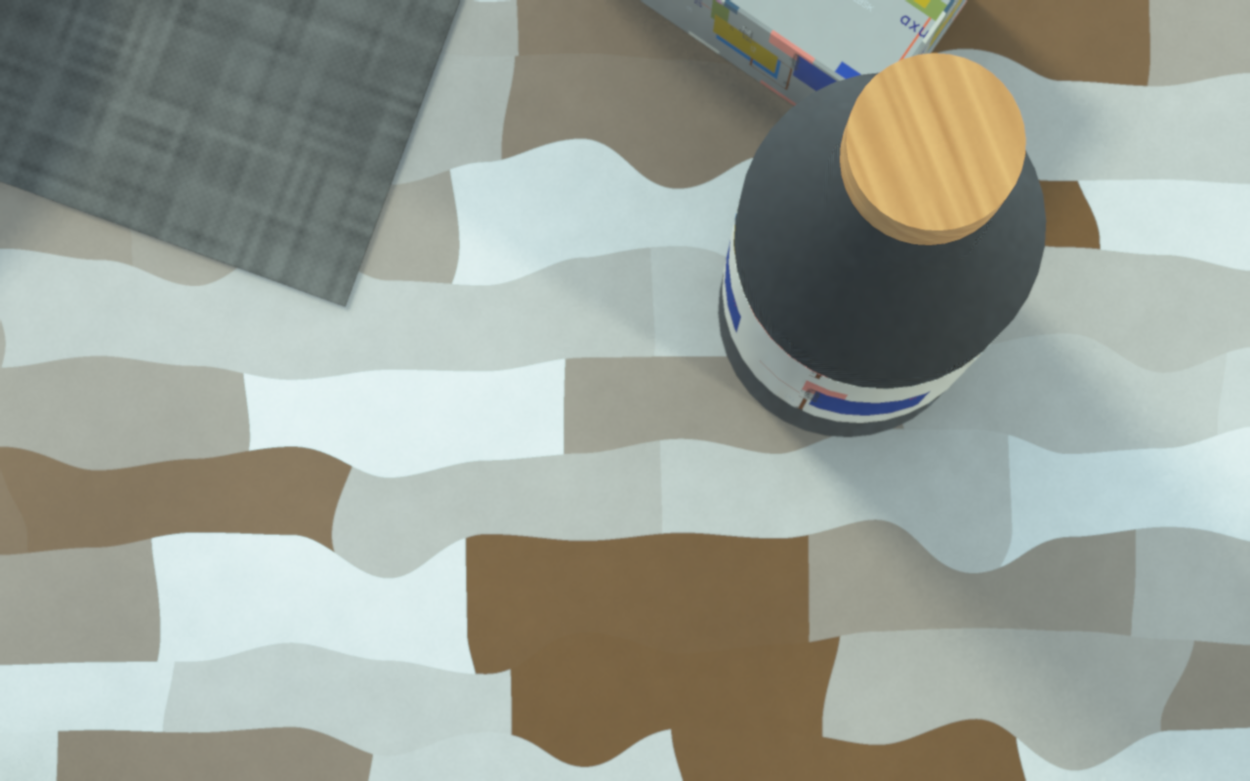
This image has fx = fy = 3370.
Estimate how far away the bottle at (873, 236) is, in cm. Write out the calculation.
Physical span ≈ 5.9 cm
Edge pixels: (769, 132), (986, 348)
Apparent span = √((986 - 769)² + (348 - 132)²) = 306 px
Depth = focal length · physical span / apparent span = 3370 · 5.9 / 306 = 65.0 cm
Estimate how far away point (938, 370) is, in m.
0.654
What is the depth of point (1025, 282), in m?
0.649
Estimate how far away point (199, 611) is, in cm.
78.5
